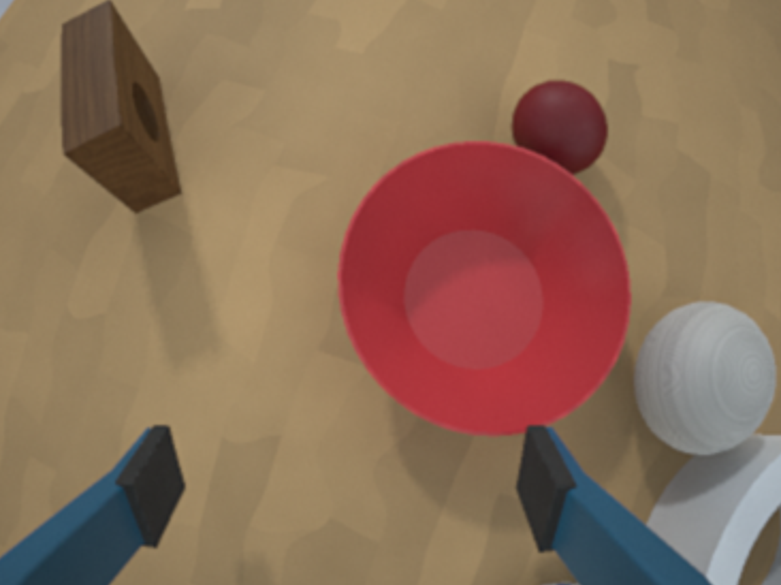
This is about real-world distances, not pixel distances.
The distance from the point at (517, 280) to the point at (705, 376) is 80mm.
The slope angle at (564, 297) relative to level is 53 degrees.
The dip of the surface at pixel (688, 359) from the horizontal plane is 52 degrees.
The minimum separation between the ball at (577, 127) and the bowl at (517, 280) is 10mm.
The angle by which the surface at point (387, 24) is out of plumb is 90 degrees.
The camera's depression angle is 78 degrees.
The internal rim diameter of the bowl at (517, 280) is 97mm.
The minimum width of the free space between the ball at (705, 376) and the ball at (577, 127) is 64mm.
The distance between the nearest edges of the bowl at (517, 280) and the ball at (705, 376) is 13mm.
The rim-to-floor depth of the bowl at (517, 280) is 31mm.
